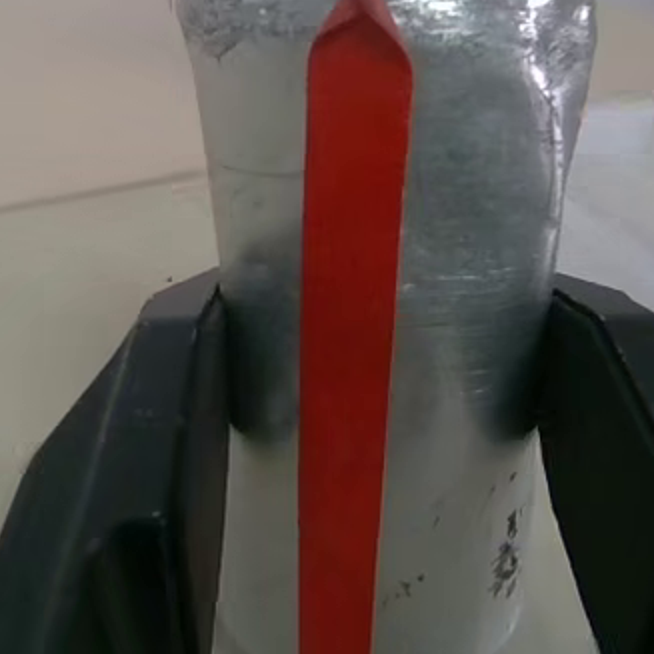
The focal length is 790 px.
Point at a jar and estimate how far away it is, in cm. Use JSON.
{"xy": [393, 169], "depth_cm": 7.2}
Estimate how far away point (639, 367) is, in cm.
7.2
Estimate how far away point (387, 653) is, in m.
0.093
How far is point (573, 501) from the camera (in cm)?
8.1
